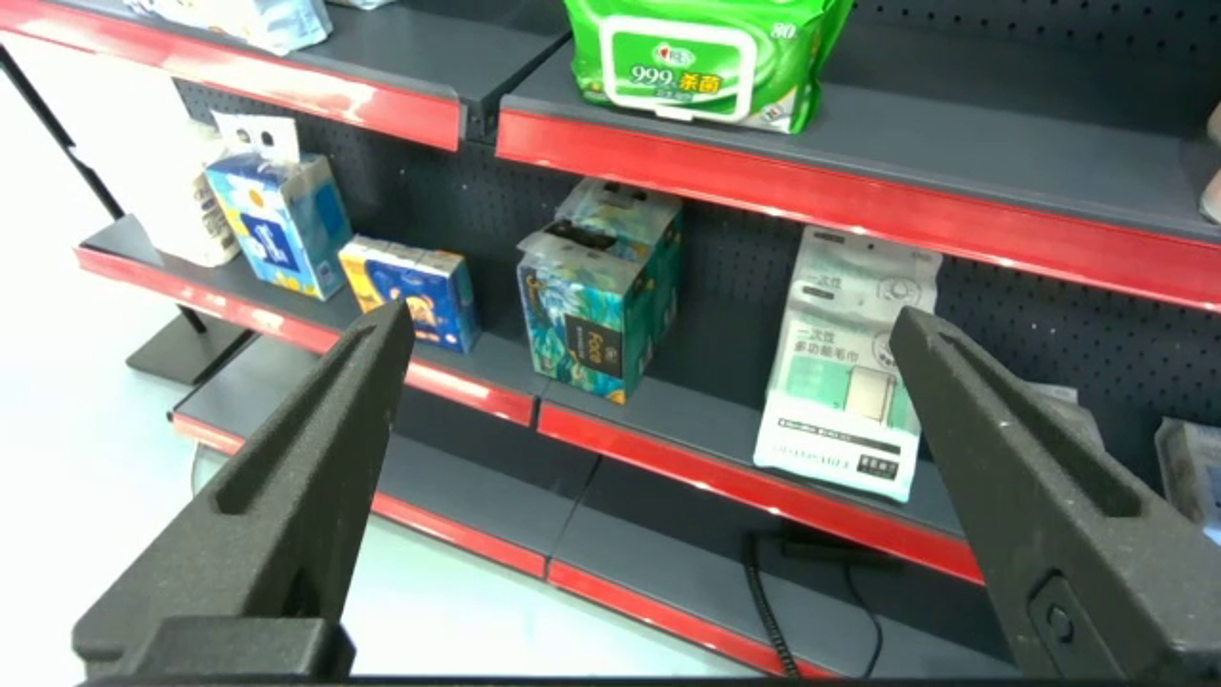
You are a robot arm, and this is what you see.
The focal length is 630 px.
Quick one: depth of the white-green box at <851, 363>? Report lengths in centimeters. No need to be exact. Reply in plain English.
From the lens, the white-green box at <851, 363> is about 70 centimeters away.

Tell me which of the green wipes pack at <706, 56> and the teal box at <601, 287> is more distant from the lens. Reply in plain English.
Between the green wipes pack at <706, 56> and the teal box at <601, 287>, the greater distance from the camera belongs to the teal box.

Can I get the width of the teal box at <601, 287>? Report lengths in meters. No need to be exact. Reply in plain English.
The width across the teal box at <601, 287> works out to 0.14 meters.

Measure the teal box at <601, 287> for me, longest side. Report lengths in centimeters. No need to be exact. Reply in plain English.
The true length of the teal box at <601, 287>, not its pixel size, is 20 centimeters.

